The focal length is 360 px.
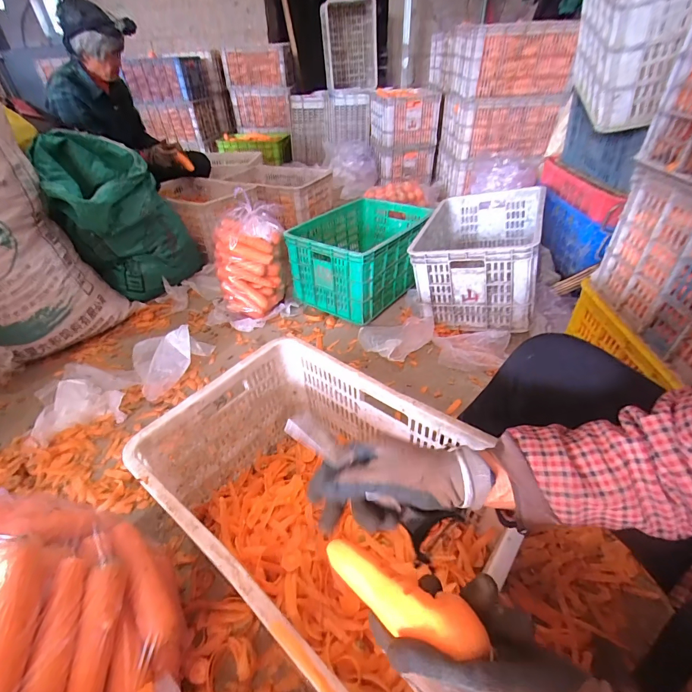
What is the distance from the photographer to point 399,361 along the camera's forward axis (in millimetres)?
1041

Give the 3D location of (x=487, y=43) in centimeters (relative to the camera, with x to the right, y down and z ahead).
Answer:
(59.8, -128.1, 151.5)

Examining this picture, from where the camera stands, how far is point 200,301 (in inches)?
57.20

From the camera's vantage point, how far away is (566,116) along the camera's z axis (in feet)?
4.375

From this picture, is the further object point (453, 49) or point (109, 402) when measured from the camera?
point (453, 49)

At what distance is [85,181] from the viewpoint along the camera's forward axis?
1316 mm

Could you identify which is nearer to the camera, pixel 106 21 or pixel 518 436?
pixel 518 436

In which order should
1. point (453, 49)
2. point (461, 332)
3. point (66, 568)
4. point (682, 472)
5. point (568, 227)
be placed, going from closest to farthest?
point (682, 472) < point (66, 568) < point (461, 332) < point (568, 227) < point (453, 49)

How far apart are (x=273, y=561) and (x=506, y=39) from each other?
2.044 m

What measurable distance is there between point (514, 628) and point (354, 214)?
4.566 feet

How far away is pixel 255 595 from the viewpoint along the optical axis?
0.385 metres

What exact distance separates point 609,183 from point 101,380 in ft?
5.331

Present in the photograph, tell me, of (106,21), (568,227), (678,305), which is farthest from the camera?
(106,21)

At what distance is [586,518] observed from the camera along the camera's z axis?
308 mm

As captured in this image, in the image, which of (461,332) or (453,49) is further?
(453,49)

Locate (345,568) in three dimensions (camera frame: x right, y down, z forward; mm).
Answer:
(-1, 193, 310)

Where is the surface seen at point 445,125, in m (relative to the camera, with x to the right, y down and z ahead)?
(0.559, -1.236, 2.006)

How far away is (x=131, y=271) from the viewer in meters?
1.291

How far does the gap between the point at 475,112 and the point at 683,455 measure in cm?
185.6

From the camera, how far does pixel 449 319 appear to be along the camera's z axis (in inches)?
43.79

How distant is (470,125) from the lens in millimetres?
1701

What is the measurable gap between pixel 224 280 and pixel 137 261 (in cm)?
35.3

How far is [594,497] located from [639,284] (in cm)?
57.1
